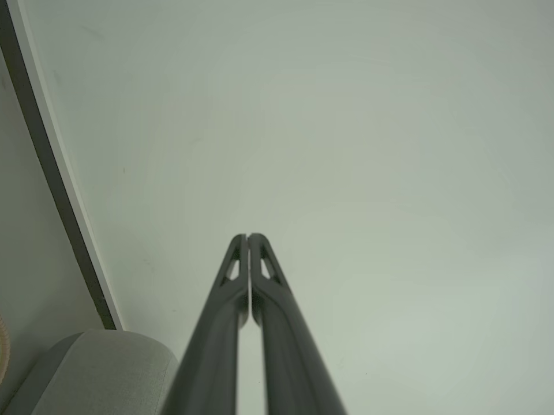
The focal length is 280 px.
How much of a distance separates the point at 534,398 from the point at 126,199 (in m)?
1.708

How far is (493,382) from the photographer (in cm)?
109.6

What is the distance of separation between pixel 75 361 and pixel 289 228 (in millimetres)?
574

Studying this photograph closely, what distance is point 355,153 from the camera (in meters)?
0.654

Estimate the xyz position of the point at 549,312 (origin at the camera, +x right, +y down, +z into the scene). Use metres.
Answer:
(0.840, 0.325, 0.918)

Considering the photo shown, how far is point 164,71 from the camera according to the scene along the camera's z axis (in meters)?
0.543

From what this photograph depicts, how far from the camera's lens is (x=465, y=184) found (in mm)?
704

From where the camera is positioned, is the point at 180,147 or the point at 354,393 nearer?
the point at 180,147

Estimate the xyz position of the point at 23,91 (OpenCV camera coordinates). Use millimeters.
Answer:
(-526, -245, 522)

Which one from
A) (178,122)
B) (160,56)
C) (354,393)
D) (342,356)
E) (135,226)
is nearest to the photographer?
(160,56)

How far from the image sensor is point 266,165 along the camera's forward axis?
653mm

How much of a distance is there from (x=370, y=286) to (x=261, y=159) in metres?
0.502

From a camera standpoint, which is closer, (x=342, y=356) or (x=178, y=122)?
(x=178, y=122)

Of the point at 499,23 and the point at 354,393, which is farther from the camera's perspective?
the point at 354,393

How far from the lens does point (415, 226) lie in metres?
0.755

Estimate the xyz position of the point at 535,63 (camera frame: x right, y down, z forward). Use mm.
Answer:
(492, -274, 580)

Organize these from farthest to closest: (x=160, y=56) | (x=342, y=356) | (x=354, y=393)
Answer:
1. (x=354, y=393)
2. (x=342, y=356)
3. (x=160, y=56)

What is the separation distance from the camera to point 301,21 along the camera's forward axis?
527 millimetres

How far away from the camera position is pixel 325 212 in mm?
724

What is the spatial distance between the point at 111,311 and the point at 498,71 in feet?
3.802

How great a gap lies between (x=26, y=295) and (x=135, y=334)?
259mm

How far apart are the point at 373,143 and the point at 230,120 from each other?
0.312 metres

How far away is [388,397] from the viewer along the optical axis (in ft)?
3.766
